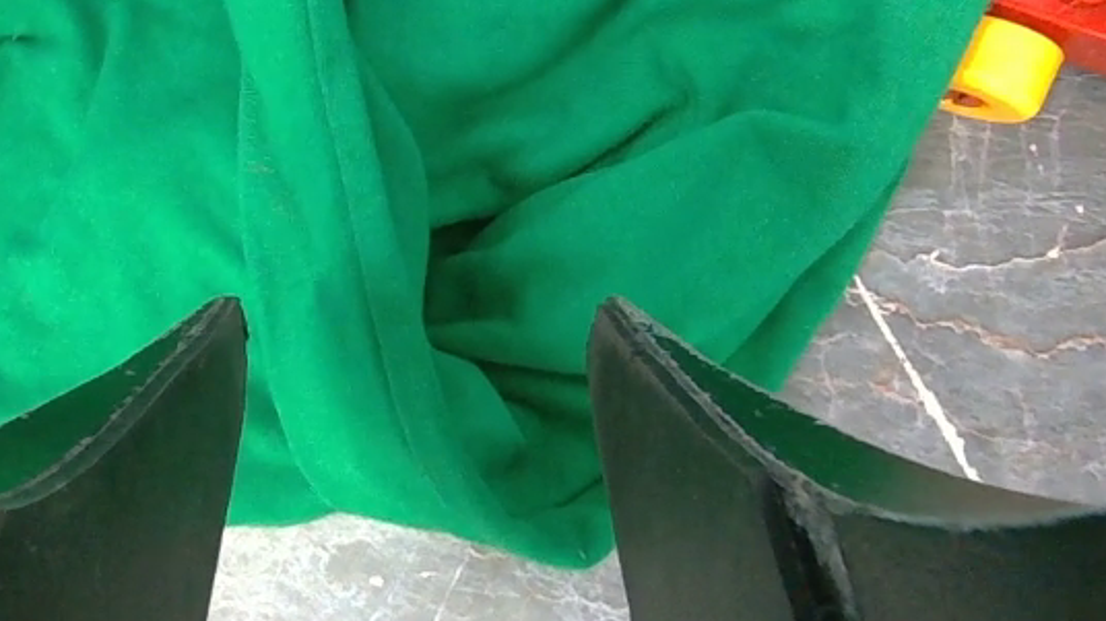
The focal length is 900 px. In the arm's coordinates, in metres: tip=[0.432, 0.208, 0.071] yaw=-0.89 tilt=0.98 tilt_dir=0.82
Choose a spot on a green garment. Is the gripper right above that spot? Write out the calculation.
Green garment: at (492, 87)
Going straight down, the gripper lands at: (426, 312)
Gap right in the picture ≈ 0.009 m
Gap up in the picture ≈ 0.046 m
Picture right, in the arm's axes = (cos(yaw), sin(yaw)) = (cos(-0.89), sin(-0.89)) = (0.629, -0.777)
Picture up, in the arm's axes = (-sin(yaw), cos(yaw)) = (0.777, 0.629)
Move = gap right * picture right + gap up * picture up = 0.009 * (0.629, -0.777) + 0.046 * (0.777, 0.629) = (0.041, 0.022) m
New position = tip + move = (0.432, 0.208) + (0.041, 0.022) = (0.473, 0.230) m
Distance to move = sqrt(0.041^2 + 0.022^2) = 0.047 m
Lined up (within 0.02 m)? 0.047 >= 0.02, so no
